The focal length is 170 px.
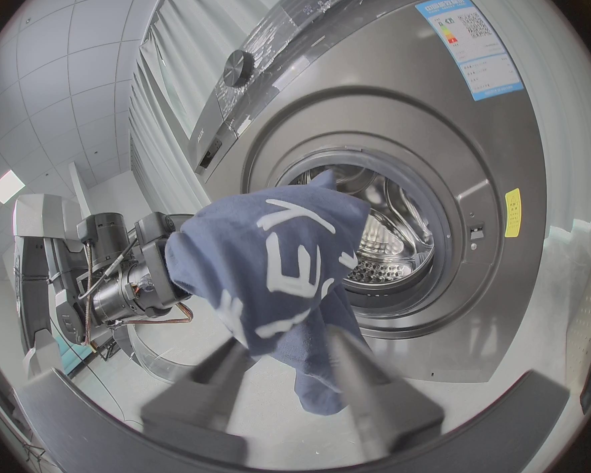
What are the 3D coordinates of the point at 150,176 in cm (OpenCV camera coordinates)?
(-226.6, -94.4, 212.9)

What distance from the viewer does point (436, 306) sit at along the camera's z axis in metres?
0.23

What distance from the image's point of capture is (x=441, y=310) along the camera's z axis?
224 millimetres

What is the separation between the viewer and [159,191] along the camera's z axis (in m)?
2.17

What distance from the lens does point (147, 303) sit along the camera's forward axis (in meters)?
0.12

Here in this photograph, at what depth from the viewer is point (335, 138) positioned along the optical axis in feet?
0.65

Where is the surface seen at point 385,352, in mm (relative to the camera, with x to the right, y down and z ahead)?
(226, 287, 356)

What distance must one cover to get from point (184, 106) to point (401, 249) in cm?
168.9

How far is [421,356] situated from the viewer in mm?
291

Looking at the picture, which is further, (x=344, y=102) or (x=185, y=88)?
(x=185, y=88)

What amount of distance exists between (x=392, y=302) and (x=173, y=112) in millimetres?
1933

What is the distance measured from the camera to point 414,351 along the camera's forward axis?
297mm

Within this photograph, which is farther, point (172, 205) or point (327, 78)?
point (172, 205)

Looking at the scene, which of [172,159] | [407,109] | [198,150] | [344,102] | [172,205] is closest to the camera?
[407,109]

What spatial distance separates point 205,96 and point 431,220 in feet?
4.43

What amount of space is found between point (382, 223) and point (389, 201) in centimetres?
7.9

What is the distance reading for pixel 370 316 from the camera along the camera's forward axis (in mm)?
329

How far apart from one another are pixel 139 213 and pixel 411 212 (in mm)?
4180

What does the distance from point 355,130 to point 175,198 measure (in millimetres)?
2412

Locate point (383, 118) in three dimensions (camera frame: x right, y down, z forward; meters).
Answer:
(0.096, -0.127, 0.153)

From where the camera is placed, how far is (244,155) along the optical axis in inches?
11.22

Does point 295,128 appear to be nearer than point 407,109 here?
No

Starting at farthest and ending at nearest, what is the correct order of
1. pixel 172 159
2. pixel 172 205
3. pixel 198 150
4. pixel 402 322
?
pixel 172 205, pixel 172 159, pixel 198 150, pixel 402 322
